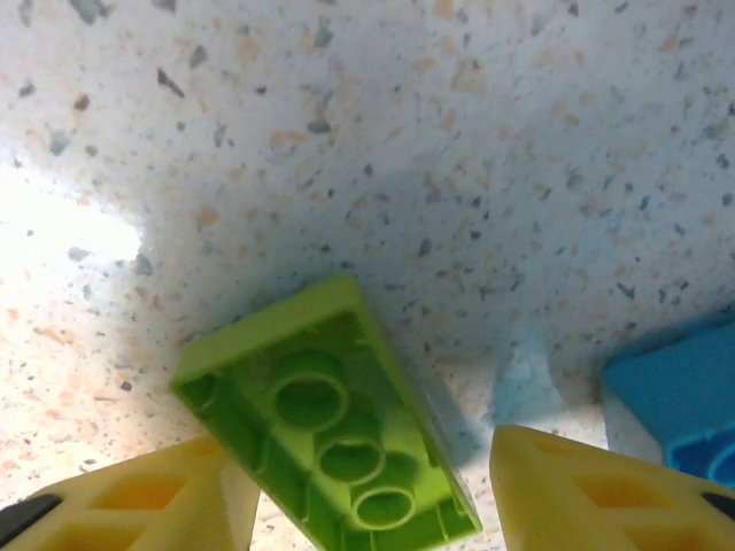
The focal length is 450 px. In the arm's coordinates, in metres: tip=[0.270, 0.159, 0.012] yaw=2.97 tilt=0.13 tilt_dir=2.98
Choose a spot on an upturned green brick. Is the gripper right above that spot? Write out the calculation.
Upturned green brick: pixel (316, 402)
Spot straight below the gripper: (375, 447)
Gap right in the picture ~ -0.011 m
Gap up in the picture ~ 0.019 m
Picture right, in the arm's axes = (cos(yaw), sin(yaw)) = (cos(2.97), sin(2.97)) = (-0.985, 0.171)
Picture up, in the arm's axes = (-sin(yaw), cos(yaw)) = (-0.171, -0.985)
Move = gap right * picture right + gap up * picture up = -0.011 * (-0.985, 0.171) + 0.019 * (-0.171, -0.985) = (0.008, -0.021) m
New position = tip + move = (0.270, 0.159) + (0.008, -0.021) = (0.278, 0.138) m
Distance to move = sqrt(0.008**2 + (-0.021)**2) = 0.022 m
Lined up (within 0.02 m)? 0.022 >= 0.02, so no
